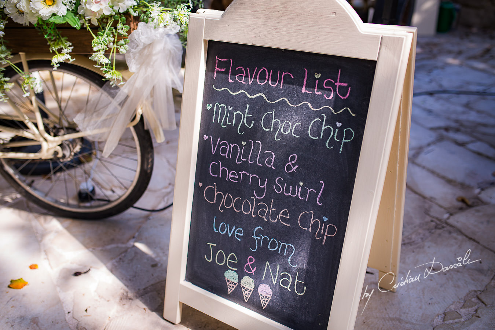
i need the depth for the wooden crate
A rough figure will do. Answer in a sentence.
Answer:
The camera is separated from the wooden crate by 6 ft.
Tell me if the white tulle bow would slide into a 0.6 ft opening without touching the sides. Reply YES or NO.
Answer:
NO
